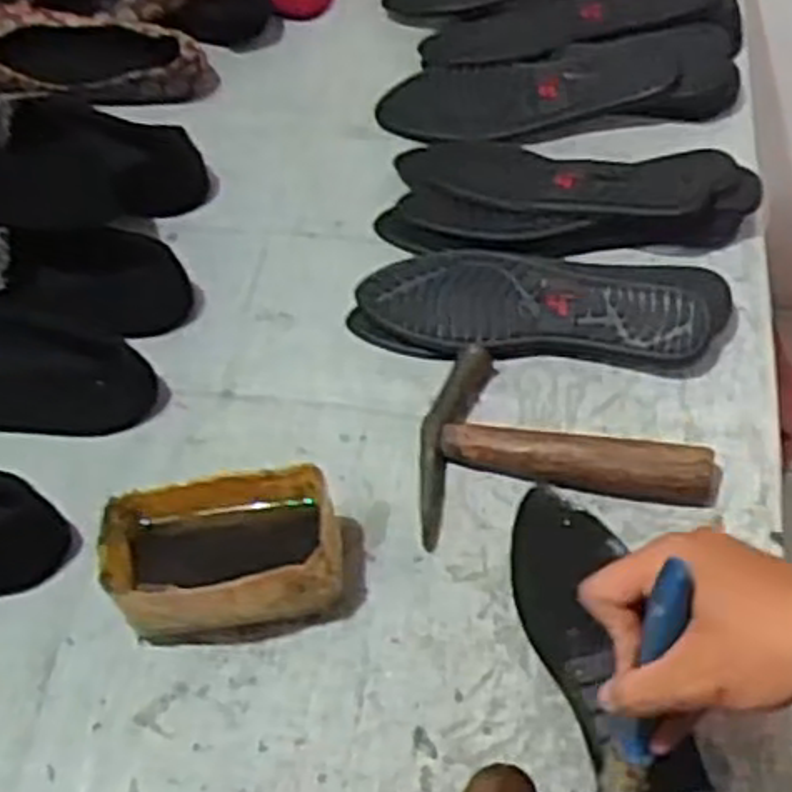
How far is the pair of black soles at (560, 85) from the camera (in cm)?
85.3
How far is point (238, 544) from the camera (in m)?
0.573
